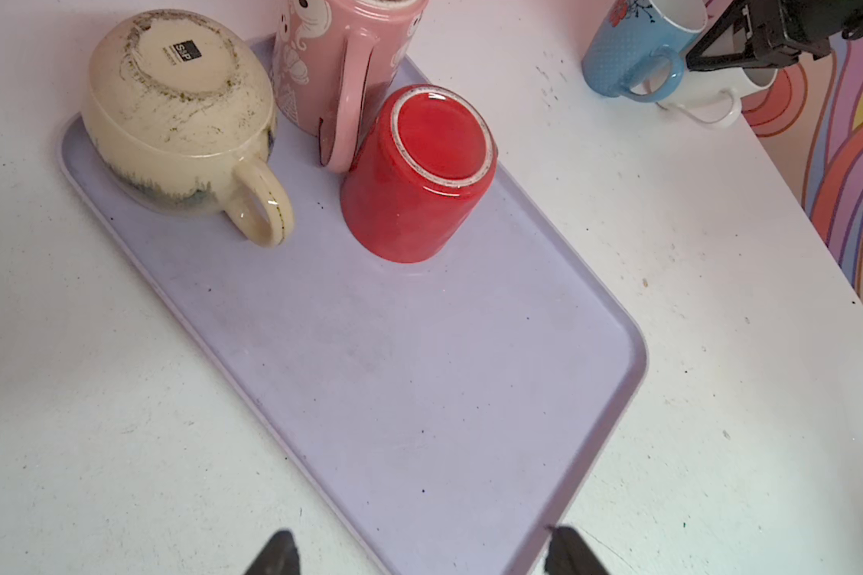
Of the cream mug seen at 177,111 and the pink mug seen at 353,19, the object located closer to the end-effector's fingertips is the cream mug.
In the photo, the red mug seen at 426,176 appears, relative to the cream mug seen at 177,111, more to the right.
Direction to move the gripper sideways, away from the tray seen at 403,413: right.
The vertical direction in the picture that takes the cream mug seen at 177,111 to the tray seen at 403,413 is down.
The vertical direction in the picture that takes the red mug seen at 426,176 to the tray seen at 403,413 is down.
